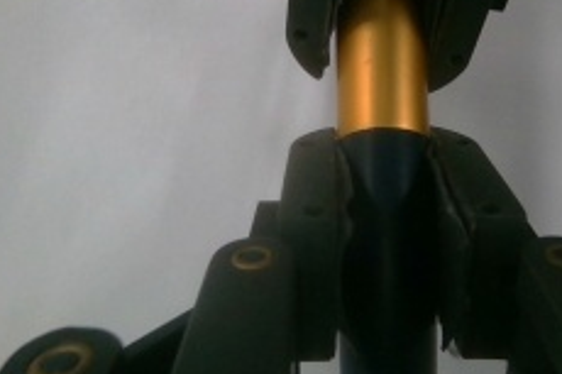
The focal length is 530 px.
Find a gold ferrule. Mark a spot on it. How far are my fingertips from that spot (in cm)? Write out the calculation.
Where the fingertips would meet: at (375, 174), depth ≈ 11.4 cm
Gold ferrule: at (379, 30), depth ≈ 8.7 cm
Forward = object depth - fingertip depth = 8.7 - 11.4 = -2.7 cm
Right of the fingertips ≈ -0.1 cm
Down from the fingertips ≈ -2.5 cm
Straight-line distance = √(forward² + right² + down²) = √((-2.7)² + (-0.1)² + (-2.5)²) = 3.7 cm
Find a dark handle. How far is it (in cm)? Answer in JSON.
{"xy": [387, 213], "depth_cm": 8.0}
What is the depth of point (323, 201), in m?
0.075
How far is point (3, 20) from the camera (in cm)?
14.7
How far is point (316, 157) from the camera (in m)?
0.086
